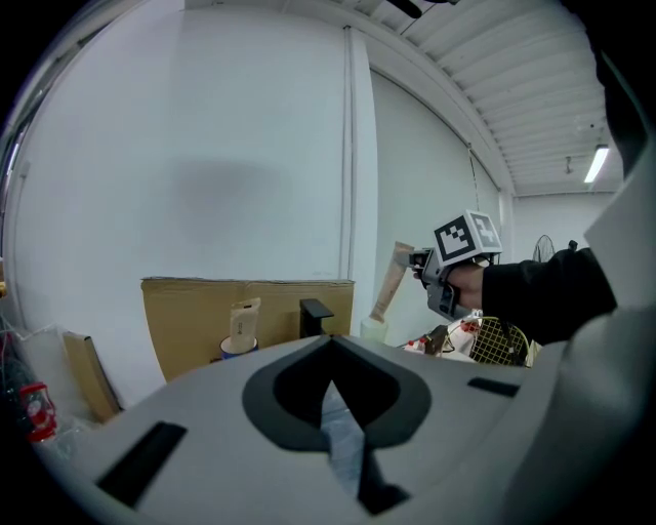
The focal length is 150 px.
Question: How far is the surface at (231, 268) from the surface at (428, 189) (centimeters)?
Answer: roughly 119.6 centimeters

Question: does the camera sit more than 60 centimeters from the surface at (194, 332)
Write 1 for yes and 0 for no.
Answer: 0

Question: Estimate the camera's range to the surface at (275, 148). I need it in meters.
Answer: I'd say 0.384 meters.

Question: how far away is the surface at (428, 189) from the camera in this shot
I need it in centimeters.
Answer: That's 89.6 centimeters.

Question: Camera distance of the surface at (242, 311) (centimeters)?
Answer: About 21.6 centimeters.

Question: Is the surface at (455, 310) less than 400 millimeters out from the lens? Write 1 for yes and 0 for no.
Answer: 1

